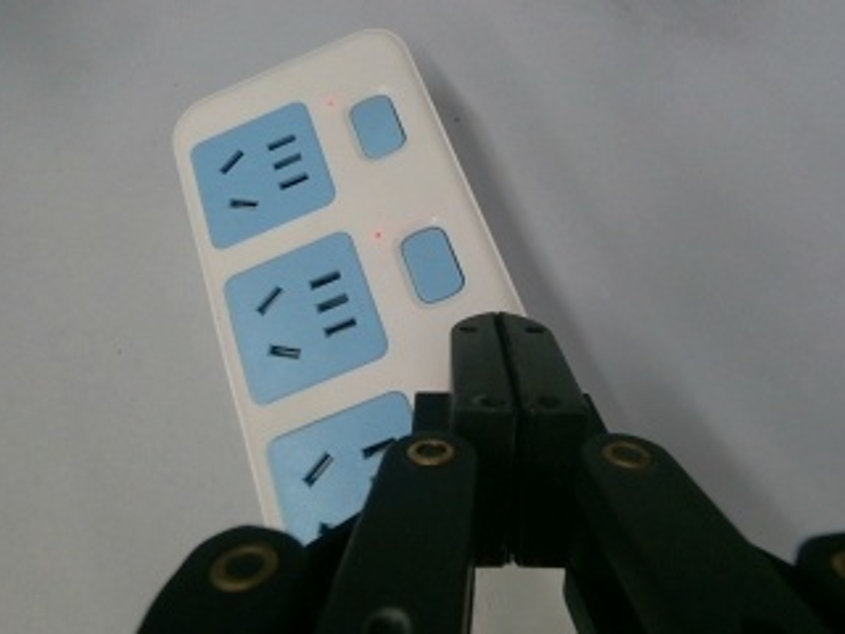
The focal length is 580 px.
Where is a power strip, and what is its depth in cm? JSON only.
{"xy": [349, 260], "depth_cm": 13.7}
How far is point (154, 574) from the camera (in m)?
0.154
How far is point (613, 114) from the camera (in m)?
0.169
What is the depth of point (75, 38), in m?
0.217
